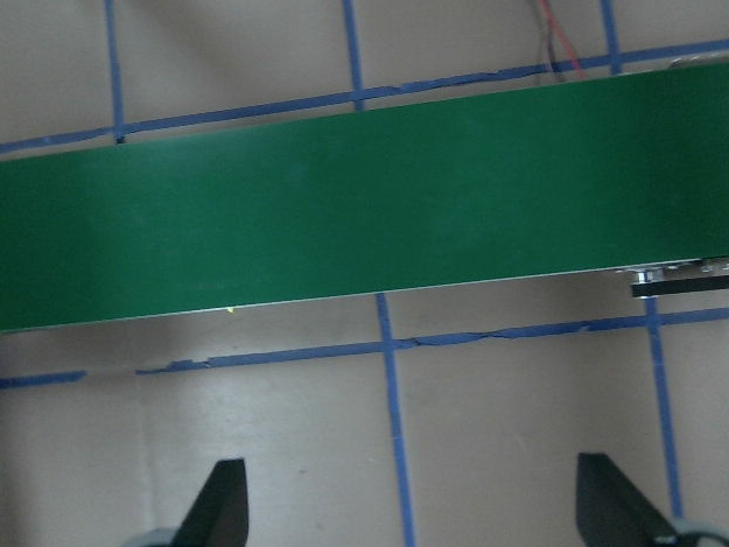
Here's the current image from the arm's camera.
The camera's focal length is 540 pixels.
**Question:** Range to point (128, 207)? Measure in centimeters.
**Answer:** Seen from the camera, point (128, 207) lies at a depth of 46.1 centimeters.

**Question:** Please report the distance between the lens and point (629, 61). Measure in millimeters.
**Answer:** Along the camera's viewing axis, point (629, 61) is 491 millimeters out.

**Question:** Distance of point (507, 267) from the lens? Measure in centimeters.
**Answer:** The distance between the lens and point (507, 267) is 42.5 centimeters.

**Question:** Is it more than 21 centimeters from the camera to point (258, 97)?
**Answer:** Yes.

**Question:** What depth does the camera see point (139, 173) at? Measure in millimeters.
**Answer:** From where the picture was taken, point (139, 173) is about 460 millimeters away.

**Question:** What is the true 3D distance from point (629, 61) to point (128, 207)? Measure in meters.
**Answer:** The distance from point (629, 61) to point (128, 207) is 0.466 meters.

